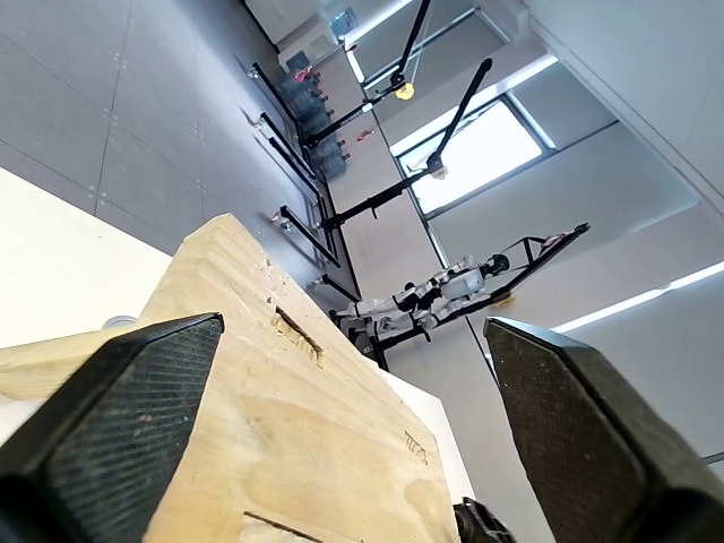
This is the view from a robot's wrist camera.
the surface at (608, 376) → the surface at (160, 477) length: 9 centimeters
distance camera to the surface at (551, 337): 7 centimeters
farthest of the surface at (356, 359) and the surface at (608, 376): The surface at (356, 359)
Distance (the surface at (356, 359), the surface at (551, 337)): 22 centimeters
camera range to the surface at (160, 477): 7 centimeters
